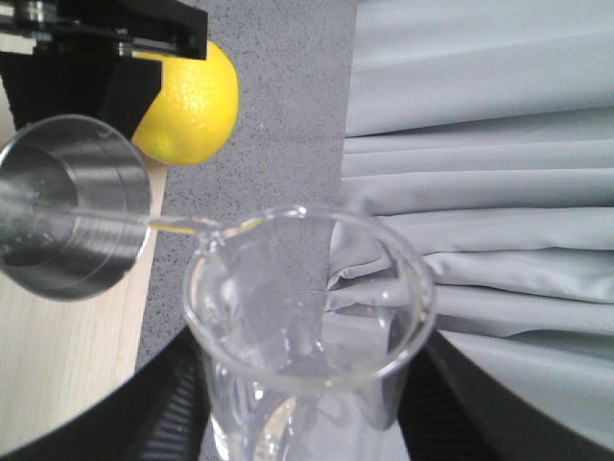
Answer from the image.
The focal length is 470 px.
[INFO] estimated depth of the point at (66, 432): 7 centimeters
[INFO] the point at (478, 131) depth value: 58 centimeters
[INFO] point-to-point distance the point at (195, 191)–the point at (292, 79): 20 centimeters
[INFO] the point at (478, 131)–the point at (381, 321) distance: 52 centimeters
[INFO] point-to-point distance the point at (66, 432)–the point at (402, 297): 9 centimeters
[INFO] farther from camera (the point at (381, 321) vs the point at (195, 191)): the point at (195, 191)
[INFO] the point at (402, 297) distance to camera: 13 centimeters
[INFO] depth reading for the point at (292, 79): 50 centimeters
